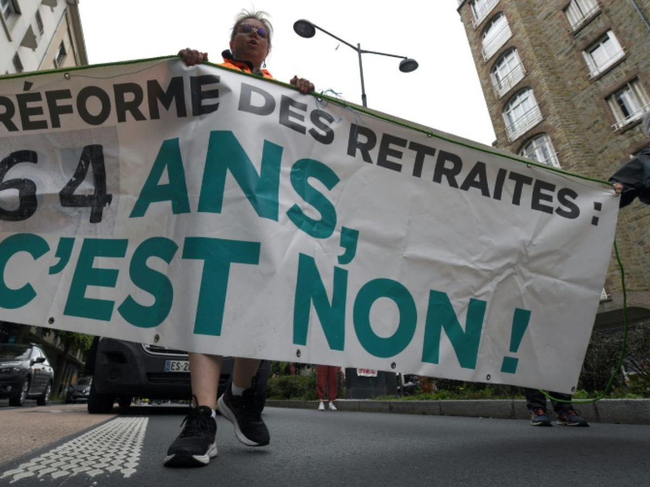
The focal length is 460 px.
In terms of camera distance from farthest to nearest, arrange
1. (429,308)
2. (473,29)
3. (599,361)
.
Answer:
(473,29) > (599,361) > (429,308)

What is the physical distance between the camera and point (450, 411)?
6.84 meters

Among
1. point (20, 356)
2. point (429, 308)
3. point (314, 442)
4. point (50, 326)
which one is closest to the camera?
point (50, 326)

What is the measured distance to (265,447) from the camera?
9.33 feet

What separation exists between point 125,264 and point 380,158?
1.46 m

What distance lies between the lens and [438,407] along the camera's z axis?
7.07 metres

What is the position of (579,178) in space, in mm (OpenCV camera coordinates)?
(1705, -439, 3100)

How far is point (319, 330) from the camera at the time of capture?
212 cm

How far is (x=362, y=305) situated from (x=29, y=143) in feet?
6.12

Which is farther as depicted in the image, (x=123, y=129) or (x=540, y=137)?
(x=540, y=137)

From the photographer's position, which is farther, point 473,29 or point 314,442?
point 473,29

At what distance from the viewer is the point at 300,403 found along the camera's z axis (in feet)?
40.5

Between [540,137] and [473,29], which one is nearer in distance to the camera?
[540,137]

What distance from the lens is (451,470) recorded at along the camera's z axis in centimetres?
196

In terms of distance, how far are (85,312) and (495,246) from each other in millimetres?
2212

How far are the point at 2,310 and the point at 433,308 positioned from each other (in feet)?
6.77

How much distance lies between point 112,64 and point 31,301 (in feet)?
3.95

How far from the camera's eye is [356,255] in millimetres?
2344

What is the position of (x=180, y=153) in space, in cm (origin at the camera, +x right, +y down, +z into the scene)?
(-70, -44, 222)

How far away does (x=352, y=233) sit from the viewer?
238 centimetres

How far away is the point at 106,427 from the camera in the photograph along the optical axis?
3.94 meters

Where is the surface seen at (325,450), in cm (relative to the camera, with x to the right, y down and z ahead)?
(0, 121, 268)

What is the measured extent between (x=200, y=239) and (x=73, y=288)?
0.63 m
